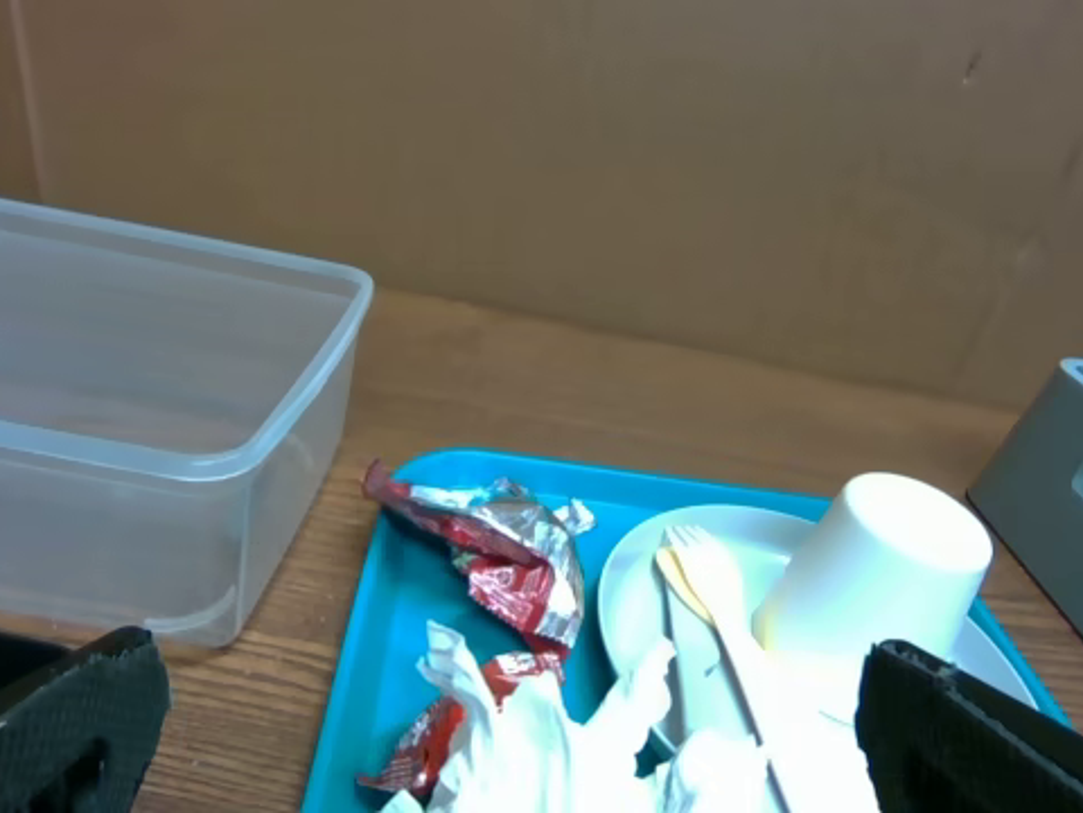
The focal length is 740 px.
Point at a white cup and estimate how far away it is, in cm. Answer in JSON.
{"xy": [885, 572], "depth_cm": 27.4}
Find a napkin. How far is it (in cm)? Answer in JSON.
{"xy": [529, 759], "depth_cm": 20.7}
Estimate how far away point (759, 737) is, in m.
0.279
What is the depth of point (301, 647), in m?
0.294
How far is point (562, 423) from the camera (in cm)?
47.9
